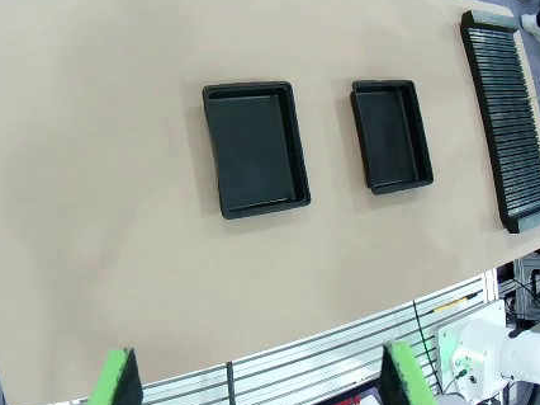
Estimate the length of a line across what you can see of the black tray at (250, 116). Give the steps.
Actual span ≈ 18.8 cm
Edges: (246, 84), (267, 212)
Apparent span = sqrt((267 - 246)^2 + (212 - 84)^2) = 130 px
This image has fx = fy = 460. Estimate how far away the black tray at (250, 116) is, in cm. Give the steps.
Distance from the camera = focal length * actual span / apparent span = 460 * 18.8 / 130 = 66.5 cm
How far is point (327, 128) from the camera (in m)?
0.72
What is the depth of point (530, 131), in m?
0.91
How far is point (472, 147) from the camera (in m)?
0.86
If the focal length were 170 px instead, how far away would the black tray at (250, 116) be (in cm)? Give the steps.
Distance from the camera = focal length * actual span / apparent span = 170 * 18.8 / 130 = 24.6 cm
